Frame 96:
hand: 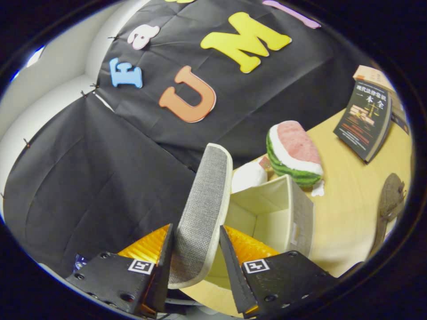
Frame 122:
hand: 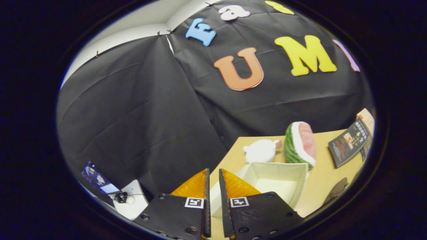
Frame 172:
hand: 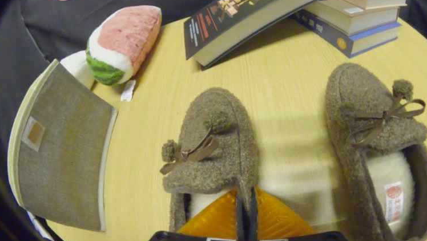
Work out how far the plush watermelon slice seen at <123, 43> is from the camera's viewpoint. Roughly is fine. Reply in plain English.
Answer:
Close to 12 inches.
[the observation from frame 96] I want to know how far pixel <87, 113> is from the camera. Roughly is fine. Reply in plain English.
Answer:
Maybe 29 inches.
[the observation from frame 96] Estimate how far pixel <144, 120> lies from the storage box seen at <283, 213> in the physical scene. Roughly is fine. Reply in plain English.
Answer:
Looks like 39 inches.
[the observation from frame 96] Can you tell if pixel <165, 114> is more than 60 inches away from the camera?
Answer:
no
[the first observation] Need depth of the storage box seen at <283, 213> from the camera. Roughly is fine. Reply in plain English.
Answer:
Roughly 14 inches from the viewpoint.
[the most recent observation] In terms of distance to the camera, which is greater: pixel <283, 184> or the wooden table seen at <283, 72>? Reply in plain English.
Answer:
Farther: the wooden table seen at <283, 72>
